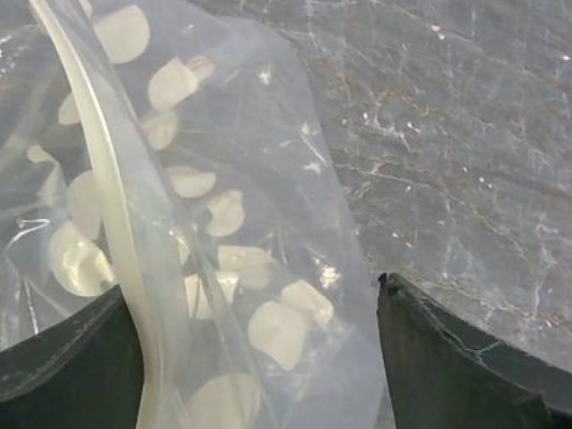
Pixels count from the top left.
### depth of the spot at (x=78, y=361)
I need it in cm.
9.1 centimeters.

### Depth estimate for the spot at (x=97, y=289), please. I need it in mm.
288 millimeters.

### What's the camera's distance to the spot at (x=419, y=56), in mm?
388 millimeters.

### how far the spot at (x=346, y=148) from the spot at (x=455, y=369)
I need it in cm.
27.3 centimeters.

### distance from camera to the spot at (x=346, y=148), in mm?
355 millimeters.

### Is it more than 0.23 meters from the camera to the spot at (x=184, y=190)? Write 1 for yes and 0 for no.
1

